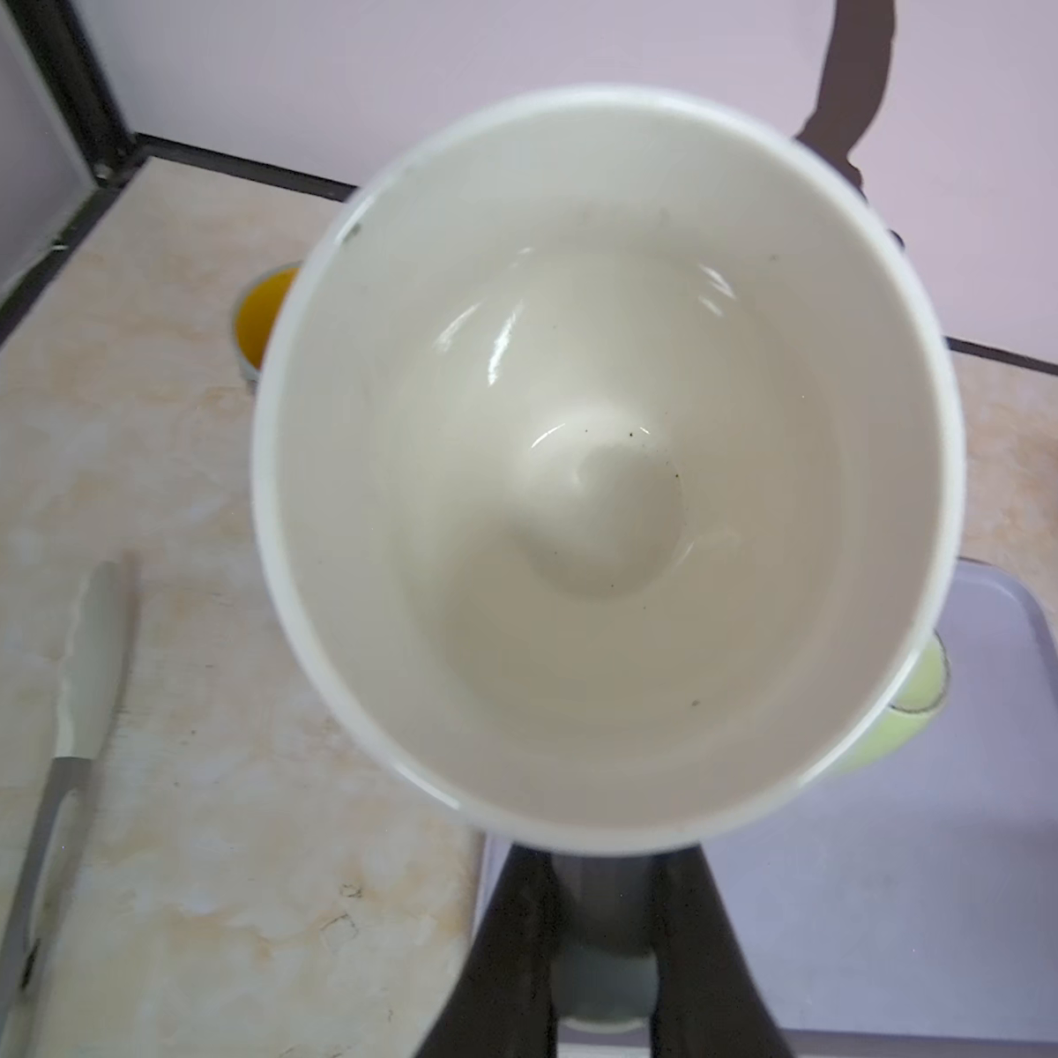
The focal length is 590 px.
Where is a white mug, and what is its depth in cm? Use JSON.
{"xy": [536, 372], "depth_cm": 10.5}
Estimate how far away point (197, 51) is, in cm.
47.1
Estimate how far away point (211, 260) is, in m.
0.443
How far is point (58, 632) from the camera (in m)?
0.303
